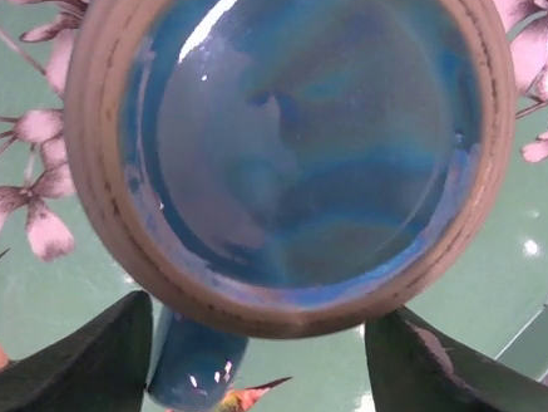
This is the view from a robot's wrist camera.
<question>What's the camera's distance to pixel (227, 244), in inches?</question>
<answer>Its depth is about 3.9in.</answer>
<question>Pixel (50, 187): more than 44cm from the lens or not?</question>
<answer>nope</answer>
